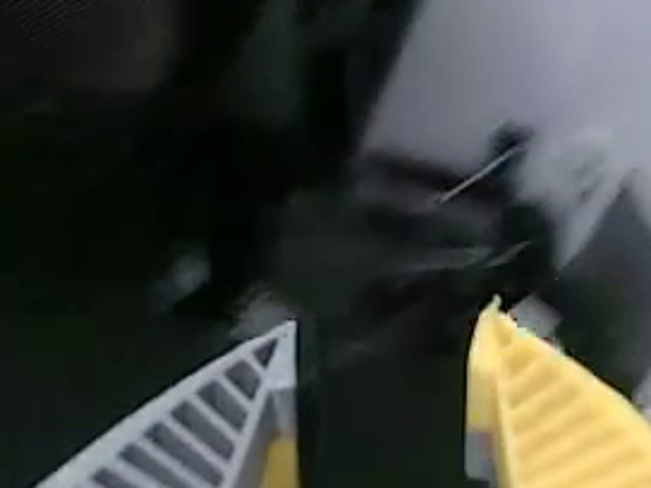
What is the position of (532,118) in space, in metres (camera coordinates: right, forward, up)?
(0.359, 1.862, 0.217)

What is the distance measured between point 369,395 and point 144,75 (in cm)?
27.6

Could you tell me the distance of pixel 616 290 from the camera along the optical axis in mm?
1535

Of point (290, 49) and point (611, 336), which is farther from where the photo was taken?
point (611, 336)

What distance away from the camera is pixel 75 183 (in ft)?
2.41

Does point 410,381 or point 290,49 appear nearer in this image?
point 410,381

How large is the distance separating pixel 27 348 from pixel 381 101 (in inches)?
59.86

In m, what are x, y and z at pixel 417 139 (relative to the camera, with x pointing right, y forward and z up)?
(0.169, 1.976, 0.190)

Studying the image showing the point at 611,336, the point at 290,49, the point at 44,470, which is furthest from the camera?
the point at 611,336

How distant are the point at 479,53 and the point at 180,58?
1.24 metres

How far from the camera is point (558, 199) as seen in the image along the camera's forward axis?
5.619 ft

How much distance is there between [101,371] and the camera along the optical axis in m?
0.47

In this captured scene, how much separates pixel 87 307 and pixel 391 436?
14.9 cm

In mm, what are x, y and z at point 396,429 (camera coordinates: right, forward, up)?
(32, 501, -84)

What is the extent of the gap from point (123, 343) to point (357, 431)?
0.11 m

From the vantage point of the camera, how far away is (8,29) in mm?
629

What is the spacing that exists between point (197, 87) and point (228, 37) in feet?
0.16

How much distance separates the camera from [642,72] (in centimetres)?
152.6

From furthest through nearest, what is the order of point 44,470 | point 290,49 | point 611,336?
point 611,336, point 290,49, point 44,470

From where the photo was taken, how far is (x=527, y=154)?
183.1 cm

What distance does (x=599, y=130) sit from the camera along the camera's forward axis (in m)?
1.64

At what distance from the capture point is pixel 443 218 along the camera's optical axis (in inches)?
76.78
